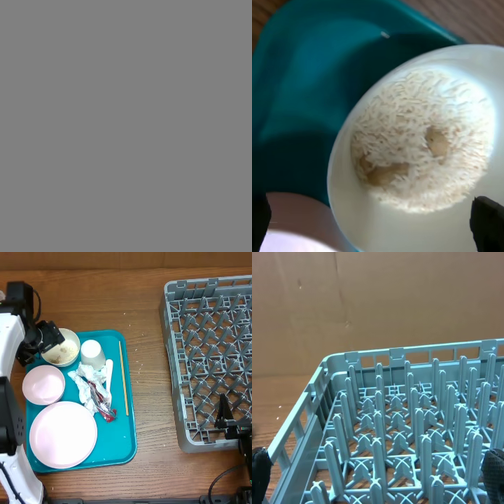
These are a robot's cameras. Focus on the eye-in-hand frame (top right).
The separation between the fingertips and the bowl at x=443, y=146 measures 7 centimeters.
